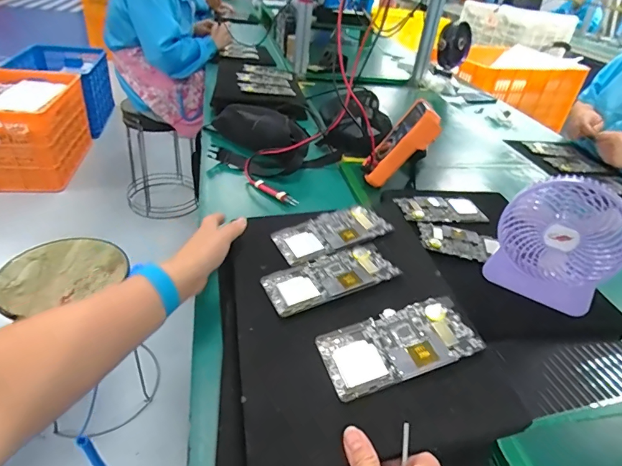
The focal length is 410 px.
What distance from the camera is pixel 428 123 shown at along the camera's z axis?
0.720 meters

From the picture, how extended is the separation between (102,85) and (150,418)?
2.166 meters

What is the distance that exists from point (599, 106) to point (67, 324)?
129.5cm

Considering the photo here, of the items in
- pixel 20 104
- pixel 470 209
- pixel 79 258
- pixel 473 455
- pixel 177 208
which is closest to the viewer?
pixel 473 455

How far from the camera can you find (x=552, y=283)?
52.6 cm

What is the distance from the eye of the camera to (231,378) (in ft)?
1.364

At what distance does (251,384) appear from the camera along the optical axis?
1.268 ft

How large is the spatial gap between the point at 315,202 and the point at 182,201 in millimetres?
1528

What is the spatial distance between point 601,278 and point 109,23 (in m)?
1.559

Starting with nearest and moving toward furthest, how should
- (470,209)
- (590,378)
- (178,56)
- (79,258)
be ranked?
(590,378)
(470,209)
(79,258)
(178,56)

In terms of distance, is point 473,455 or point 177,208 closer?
point 473,455

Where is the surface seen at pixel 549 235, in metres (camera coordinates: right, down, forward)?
(0.299, 0.003, 0.510)

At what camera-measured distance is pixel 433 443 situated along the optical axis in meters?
0.350

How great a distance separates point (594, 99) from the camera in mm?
1115

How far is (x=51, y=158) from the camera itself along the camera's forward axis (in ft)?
6.182

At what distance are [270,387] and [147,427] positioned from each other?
899mm

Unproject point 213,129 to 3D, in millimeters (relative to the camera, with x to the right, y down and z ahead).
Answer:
(-231, -245, 963)

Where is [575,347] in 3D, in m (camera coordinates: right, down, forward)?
(0.348, 0.151, 0.538)

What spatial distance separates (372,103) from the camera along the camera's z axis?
0.958 m

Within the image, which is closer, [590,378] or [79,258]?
[590,378]

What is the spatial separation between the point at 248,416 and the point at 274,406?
0.080 feet

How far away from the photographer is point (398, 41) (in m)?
1.864

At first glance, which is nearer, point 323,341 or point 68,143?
point 323,341
